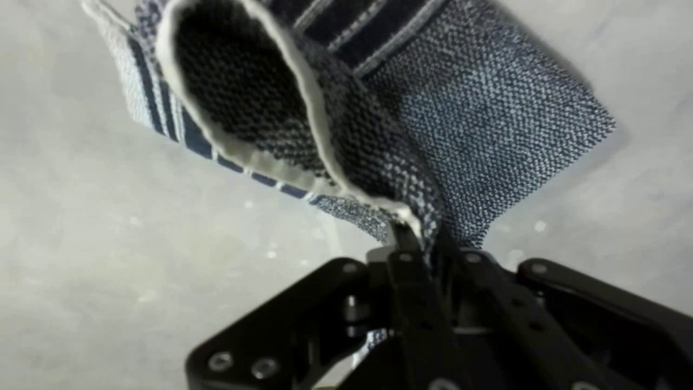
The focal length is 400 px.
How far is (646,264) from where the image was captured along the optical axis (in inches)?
13.60

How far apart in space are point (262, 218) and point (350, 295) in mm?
211

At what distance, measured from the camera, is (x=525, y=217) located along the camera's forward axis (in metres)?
0.314

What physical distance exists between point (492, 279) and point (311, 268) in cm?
24.8

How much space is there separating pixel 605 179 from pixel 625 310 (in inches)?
9.19

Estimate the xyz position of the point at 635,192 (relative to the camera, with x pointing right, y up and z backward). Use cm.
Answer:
(22.0, 0.4, -30.2)

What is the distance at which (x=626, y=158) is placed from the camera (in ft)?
0.936

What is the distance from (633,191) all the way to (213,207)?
321mm

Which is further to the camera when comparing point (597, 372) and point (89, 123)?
point (89, 123)

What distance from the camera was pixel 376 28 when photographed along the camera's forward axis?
0.221 meters

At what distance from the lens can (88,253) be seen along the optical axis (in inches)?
13.27

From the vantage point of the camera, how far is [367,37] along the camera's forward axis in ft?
0.727

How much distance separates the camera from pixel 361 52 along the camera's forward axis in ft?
0.732

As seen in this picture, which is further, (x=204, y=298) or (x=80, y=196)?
(x=204, y=298)

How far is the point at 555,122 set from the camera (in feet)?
0.762

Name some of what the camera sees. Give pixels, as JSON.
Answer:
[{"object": "towel", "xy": [243, 80]}]

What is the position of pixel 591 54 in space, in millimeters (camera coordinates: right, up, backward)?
(150, 87, -243)

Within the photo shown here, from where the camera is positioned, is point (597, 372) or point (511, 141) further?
point (511, 141)
